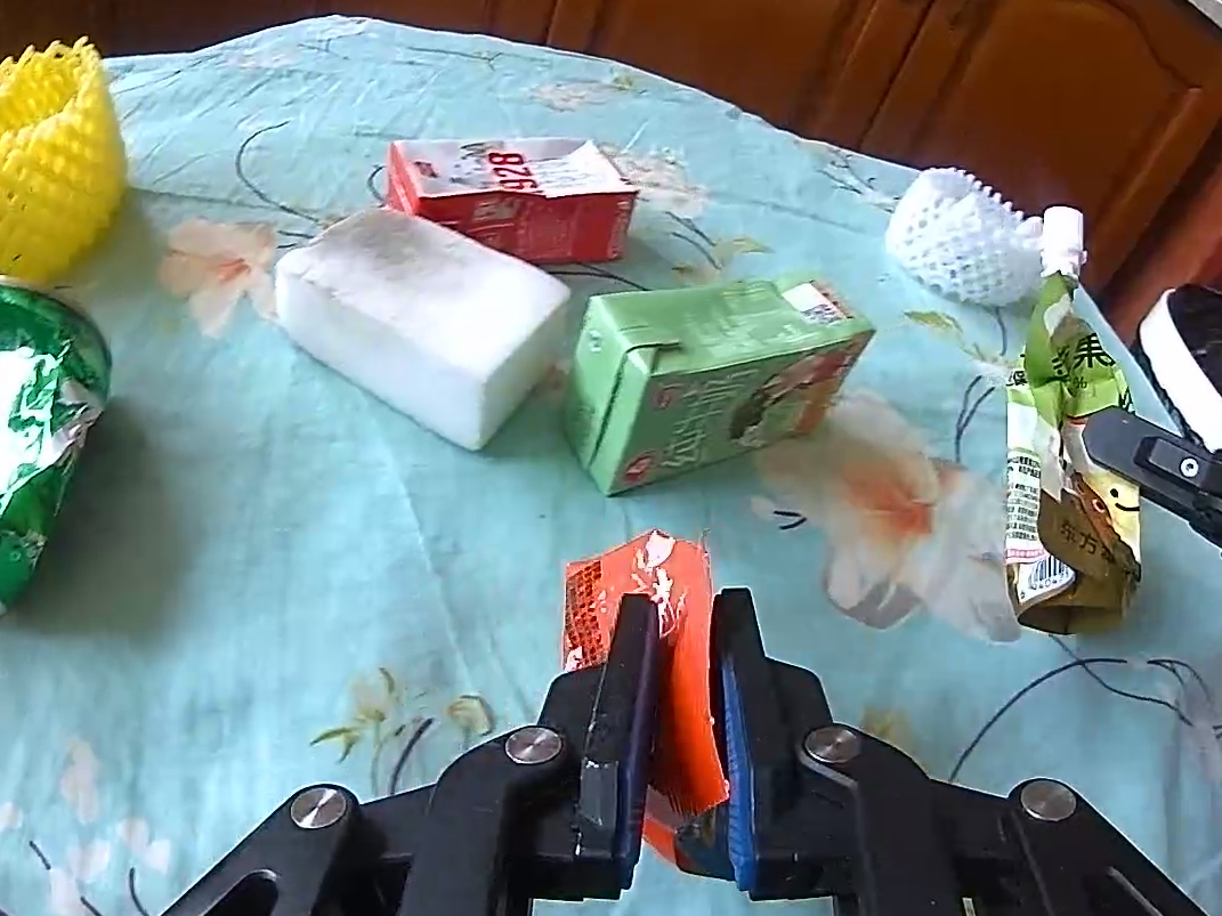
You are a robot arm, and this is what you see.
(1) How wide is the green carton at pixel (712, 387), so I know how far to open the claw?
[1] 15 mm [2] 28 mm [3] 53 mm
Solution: [3] 53 mm
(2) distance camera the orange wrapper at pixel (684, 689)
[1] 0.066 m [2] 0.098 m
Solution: [2] 0.098 m
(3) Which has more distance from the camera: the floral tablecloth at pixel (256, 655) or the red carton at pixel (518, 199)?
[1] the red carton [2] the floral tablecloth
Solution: [1] the red carton
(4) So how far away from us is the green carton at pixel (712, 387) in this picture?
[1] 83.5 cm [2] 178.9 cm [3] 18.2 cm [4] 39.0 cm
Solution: [3] 18.2 cm
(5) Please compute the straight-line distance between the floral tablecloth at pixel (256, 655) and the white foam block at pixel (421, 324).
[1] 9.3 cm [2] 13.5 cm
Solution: [1] 9.3 cm
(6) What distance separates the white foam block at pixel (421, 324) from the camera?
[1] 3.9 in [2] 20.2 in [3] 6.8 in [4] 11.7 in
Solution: [3] 6.8 in
